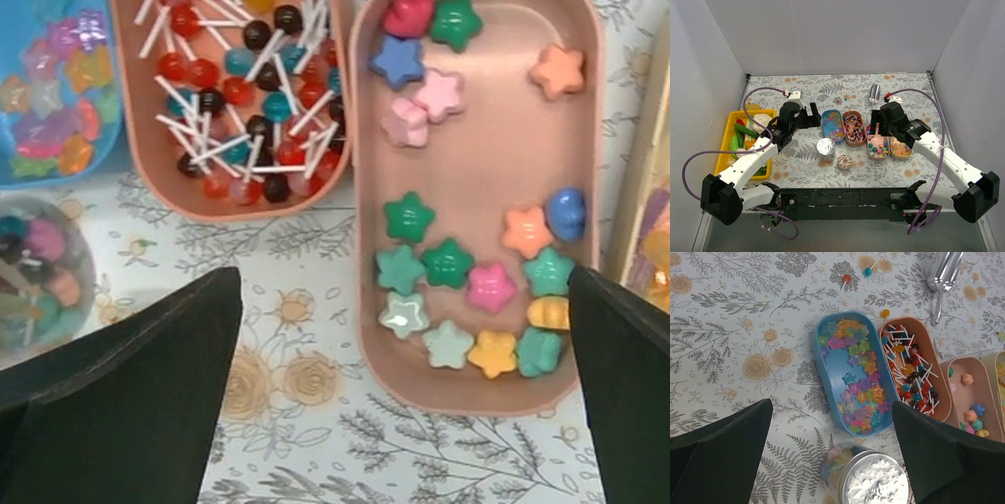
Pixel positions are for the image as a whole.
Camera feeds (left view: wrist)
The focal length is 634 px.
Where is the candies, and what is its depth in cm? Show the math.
Pixel: (449, 266)
Opposite edges: (437, 245), (460, 288)
Apparent size = √((460 - 437)² + (288 - 245)²) = 49 px
Actual size ≈ 2.2 cm
Depth = focal length × actual size / apparent size = 634 × 2.2 / 49 = 28.5 cm
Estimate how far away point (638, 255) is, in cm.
27.9
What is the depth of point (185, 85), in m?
0.302
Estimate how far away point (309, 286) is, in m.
0.321
